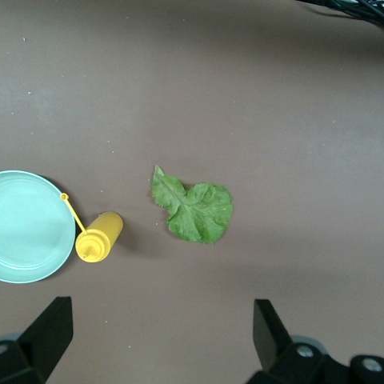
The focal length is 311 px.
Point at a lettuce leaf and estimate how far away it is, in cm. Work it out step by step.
Pixel: (196, 209)
Edge pixels: (152, 197), (229, 221)
Size in the image = sqrt((229 - 152)^2 + (221 - 197)^2) = 81 px
True size ≈ 14.8 cm
Depth = focal length * true size / size in the image = 311 * 14.8 / 81 = 56.8 cm
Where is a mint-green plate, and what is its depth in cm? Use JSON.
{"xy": [12, 226], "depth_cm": 54.8}
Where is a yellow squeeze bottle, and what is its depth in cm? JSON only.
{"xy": [98, 237], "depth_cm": 41.4}
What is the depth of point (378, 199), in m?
0.59
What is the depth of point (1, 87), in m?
0.53
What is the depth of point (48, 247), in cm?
55.5
